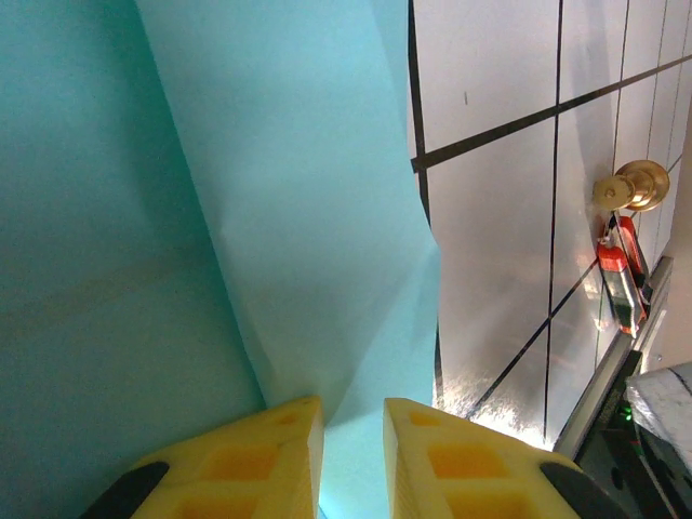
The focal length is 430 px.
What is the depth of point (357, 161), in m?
0.094
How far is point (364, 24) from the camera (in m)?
0.089
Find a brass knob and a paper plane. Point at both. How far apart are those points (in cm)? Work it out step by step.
Brass knob: pixel (627, 185), depth ≈ 22.2 cm
Paper plane: pixel (304, 217), depth ≈ 8.6 cm
Offset in the image plane ≈ 16.0 cm
Depth offset = 22.2 - 8.6 = 13.6 cm
Straight-line distance = sqrt(offset in the image plane^2 + depth offset^2) = sqrt(16.0^2 + 13.6^2) = 21.0 cm
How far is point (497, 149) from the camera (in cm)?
14.4
